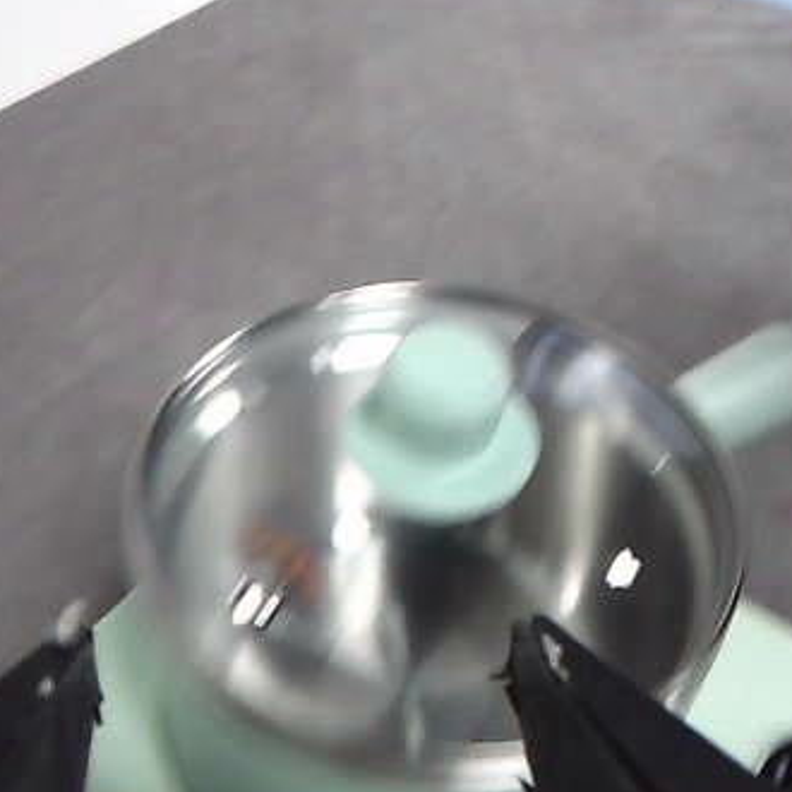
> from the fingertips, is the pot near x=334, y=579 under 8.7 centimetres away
No.
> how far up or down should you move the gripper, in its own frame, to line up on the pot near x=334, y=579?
9.6 centimetres down.
